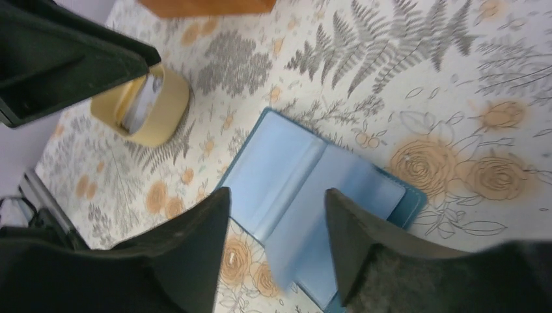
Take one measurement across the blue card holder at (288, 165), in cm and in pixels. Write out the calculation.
Physical size ≈ 10.8 cm
Edge pixels: (272, 273), (347, 151)
Size in the image = √((347 - 272)² + (273 - 151)²) = 143 px
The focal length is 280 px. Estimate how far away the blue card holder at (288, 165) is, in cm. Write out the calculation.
Distance from the camera = focal length × physical size / size in the image = 280 × 10.8 / 143 = 21.1 cm
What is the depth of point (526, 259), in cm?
3.2
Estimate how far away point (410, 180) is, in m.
0.189
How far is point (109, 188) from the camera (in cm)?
40.9
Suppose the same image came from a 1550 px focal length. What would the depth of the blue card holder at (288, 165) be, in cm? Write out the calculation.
Distance from the camera = focal length × physical size / size in the image = 1550 × 10.8 / 143 = 117.1 cm
